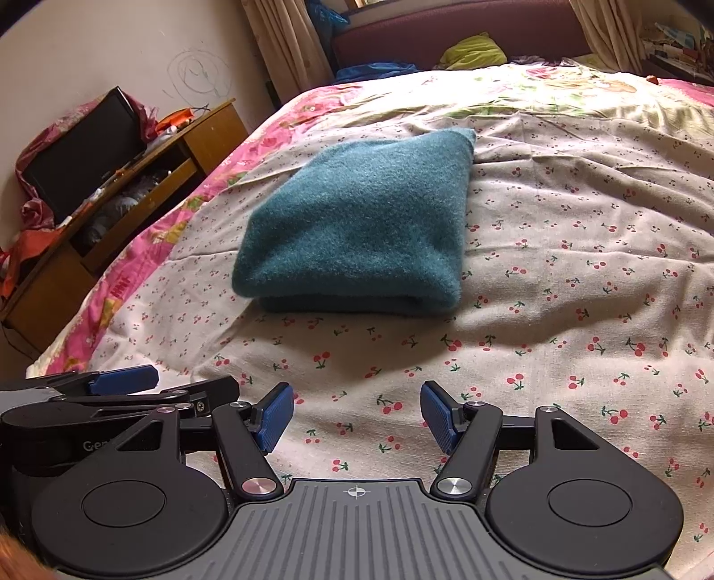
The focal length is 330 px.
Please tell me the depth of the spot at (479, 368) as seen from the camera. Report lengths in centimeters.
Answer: 22.8
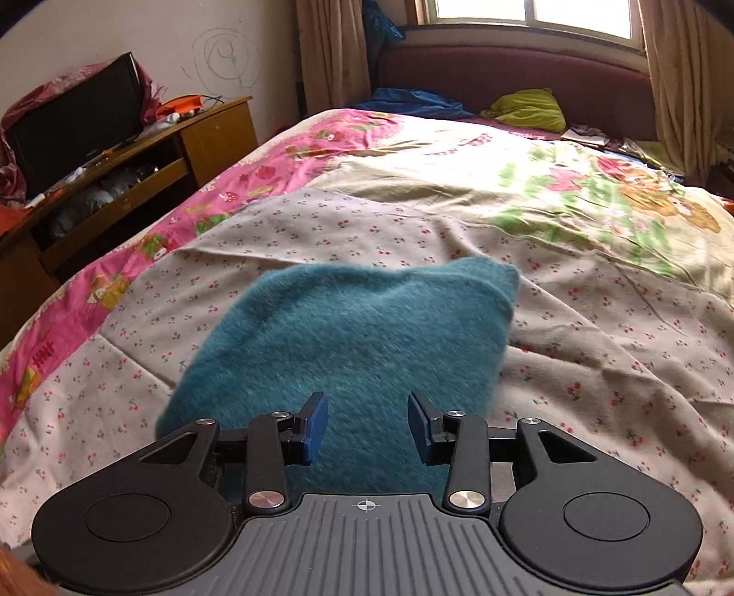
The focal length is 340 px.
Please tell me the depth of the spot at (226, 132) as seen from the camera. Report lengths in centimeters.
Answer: 113.3
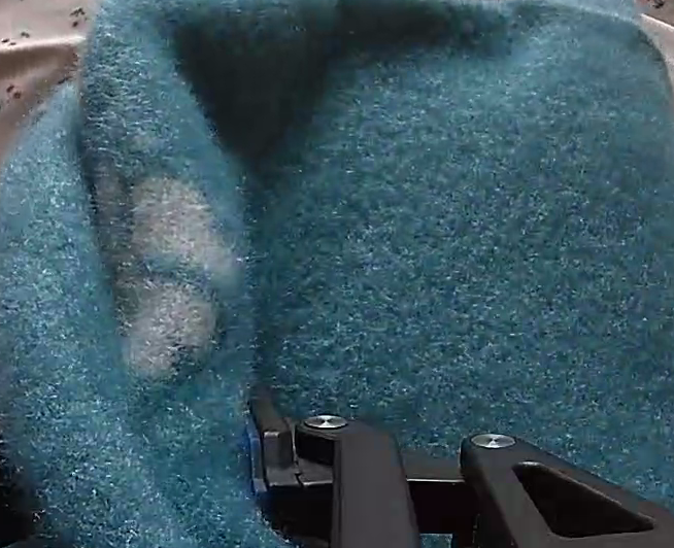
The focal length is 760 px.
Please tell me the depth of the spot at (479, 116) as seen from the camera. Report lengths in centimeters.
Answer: 18.4
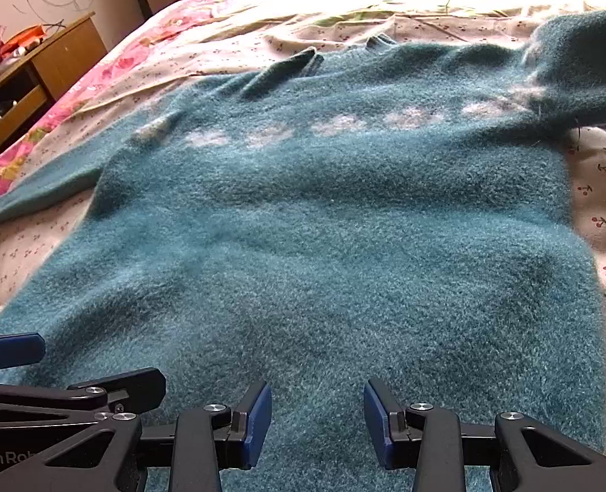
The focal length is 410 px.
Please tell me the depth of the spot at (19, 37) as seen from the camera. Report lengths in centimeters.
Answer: 124.7
